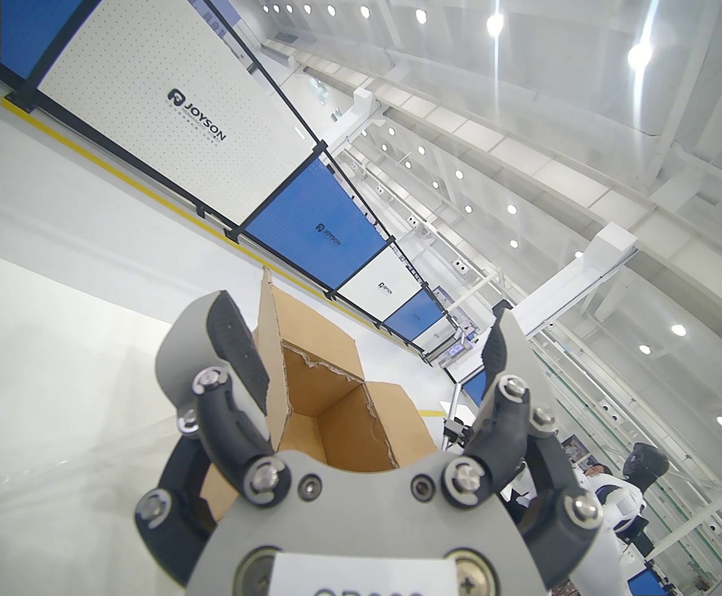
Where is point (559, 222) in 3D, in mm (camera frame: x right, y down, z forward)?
(5577, -2223, 7725)

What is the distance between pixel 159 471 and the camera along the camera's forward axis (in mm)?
324

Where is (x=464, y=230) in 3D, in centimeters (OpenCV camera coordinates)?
(360.2, -255.5, 1011.9)

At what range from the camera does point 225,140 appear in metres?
1.882

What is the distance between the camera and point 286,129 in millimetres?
2018

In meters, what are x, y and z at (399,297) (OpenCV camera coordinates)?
(0.496, -0.012, 4.375)

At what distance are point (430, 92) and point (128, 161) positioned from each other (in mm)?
9899

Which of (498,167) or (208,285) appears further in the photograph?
(498,167)

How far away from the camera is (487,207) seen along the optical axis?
911.1 cm

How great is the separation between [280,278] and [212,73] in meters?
1.632

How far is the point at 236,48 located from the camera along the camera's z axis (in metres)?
1.785

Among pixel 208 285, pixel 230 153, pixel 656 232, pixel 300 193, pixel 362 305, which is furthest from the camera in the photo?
pixel 656 232

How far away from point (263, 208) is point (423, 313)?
11.673 feet

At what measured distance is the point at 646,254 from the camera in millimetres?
6195

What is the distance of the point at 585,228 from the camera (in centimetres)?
727.3

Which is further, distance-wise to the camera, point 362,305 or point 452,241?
point 452,241

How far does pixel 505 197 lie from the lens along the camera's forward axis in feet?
28.338

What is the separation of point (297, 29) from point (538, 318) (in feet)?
36.695

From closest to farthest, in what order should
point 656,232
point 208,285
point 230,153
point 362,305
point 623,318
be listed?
point 208,285 → point 230,153 → point 362,305 → point 656,232 → point 623,318

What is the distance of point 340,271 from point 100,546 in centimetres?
324.6

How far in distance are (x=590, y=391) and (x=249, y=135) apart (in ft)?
36.024

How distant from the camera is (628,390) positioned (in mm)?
7691

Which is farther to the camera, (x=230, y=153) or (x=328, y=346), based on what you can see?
(x=230, y=153)
